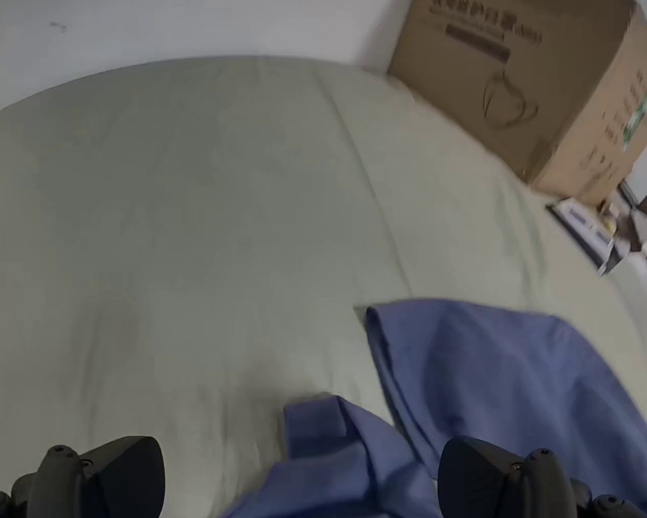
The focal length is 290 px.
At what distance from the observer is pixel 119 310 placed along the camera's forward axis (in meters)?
0.149

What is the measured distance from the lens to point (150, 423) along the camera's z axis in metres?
0.114

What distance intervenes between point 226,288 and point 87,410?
0.114m

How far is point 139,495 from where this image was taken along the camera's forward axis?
5.6 centimetres

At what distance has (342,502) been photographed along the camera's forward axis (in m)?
0.105

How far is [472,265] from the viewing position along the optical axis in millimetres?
254

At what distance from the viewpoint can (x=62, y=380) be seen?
112 millimetres

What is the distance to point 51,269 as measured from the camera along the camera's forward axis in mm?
153

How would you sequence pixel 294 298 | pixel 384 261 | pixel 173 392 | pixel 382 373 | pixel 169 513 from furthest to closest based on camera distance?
1. pixel 384 261
2. pixel 294 298
3. pixel 382 373
4. pixel 173 392
5. pixel 169 513

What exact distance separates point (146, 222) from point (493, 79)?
685 millimetres

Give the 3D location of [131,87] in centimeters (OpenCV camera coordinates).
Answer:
(-32.2, -31.9, 38.8)

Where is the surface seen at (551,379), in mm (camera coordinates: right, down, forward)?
(198, 92, 186)

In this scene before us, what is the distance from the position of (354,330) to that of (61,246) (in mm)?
232

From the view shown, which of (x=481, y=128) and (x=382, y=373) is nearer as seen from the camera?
(x=382, y=373)

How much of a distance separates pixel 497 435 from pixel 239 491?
16.0cm

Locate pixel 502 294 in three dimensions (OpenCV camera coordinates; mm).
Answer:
(168, 27, 241)

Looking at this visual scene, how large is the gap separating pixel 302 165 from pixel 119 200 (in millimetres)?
177

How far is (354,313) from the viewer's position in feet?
0.616

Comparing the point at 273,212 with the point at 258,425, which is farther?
the point at 273,212

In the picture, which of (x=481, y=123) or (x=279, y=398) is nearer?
(x=279, y=398)

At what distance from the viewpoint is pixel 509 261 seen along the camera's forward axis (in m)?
0.278

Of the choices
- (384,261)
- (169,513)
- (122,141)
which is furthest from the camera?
(122,141)

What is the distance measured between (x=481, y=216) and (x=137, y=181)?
369 millimetres
